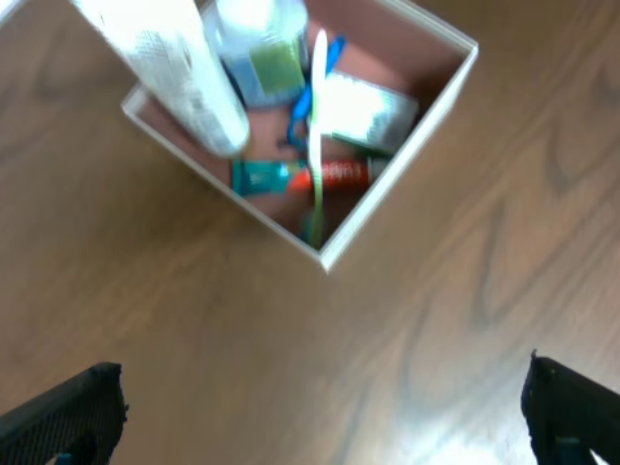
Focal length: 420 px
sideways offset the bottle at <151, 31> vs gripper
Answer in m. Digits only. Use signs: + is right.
-0.087
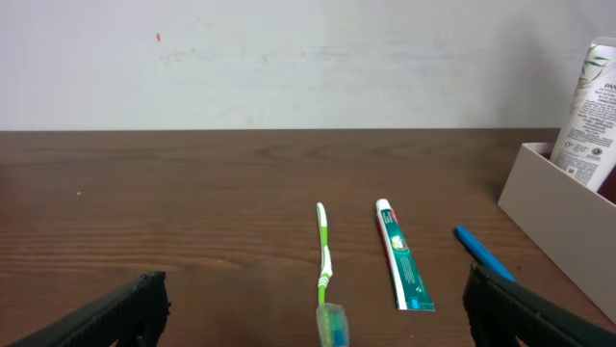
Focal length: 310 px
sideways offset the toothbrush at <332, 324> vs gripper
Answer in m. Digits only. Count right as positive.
0.019
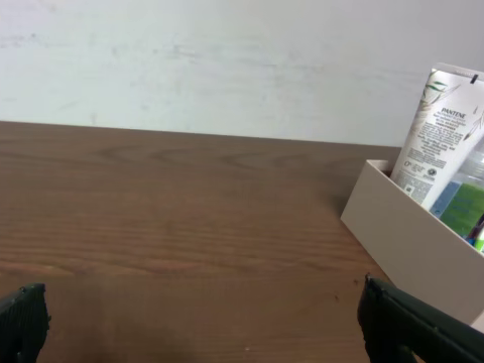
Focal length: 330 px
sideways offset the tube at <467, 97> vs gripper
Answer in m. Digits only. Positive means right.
0.263
